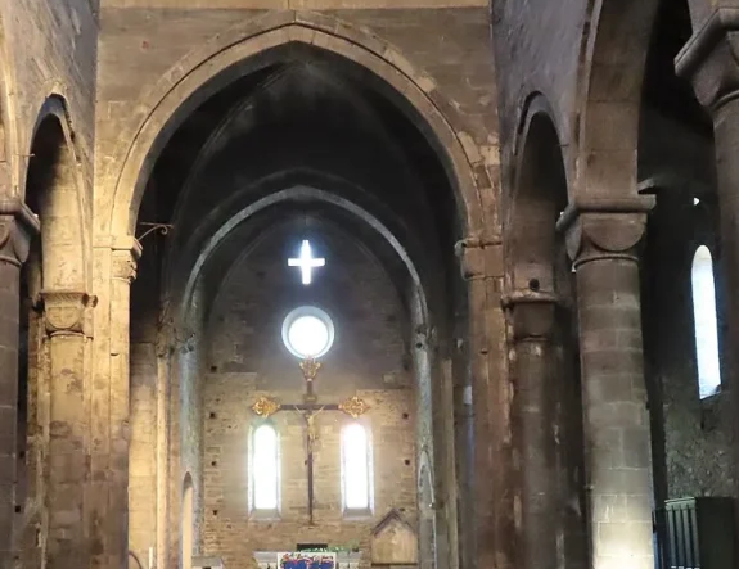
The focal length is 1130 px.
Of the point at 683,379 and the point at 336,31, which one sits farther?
the point at 683,379

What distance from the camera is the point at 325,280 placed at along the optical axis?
29354 millimetres

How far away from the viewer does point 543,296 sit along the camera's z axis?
14.9m

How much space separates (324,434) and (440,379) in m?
6.17

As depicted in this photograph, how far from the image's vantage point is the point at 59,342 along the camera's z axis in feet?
48.6

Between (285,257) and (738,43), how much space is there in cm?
2225

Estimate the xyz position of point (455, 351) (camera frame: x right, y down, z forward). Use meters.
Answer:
(1.67, 1.30, 21.93)

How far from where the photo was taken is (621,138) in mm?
11889

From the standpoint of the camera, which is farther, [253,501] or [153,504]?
[253,501]

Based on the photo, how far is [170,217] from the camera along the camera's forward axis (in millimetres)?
21883

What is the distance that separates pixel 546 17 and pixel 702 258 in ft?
21.8

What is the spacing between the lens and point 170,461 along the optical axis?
77.4ft

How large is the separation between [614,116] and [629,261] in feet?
4.96

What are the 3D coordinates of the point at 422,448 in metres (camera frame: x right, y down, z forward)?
(1.24, 3.90, 26.59)

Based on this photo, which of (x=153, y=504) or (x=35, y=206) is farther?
(x=153, y=504)

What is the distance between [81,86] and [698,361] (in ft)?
34.9

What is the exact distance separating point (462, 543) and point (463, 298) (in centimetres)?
466

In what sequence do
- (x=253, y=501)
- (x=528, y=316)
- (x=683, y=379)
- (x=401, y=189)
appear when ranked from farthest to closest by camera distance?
(x=253, y=501) > (x=401, y=189) > (x=683, y=379) > (x=528, y=316)

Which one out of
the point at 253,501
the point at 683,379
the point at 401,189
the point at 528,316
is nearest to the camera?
the point at 528,316

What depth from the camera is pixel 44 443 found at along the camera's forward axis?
18.1 m

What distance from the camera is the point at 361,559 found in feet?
89.1

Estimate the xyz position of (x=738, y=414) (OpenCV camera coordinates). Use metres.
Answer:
(2.40, 0.85, 7.40)

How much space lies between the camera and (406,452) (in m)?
28.3
